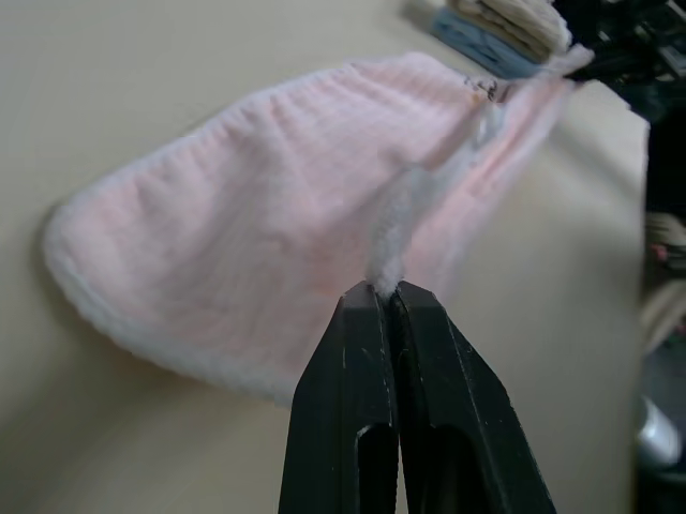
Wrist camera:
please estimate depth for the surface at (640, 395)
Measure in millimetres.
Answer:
266 millimetres
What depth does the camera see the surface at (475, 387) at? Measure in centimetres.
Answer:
6.3 centimetres
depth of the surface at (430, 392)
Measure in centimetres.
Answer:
6.1 centimetres
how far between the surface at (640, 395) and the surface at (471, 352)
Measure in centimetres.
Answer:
27.2 centimetres
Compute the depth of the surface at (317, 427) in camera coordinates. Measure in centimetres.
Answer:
5.8 centimetres
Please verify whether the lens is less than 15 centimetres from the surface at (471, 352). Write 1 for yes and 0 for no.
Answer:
1
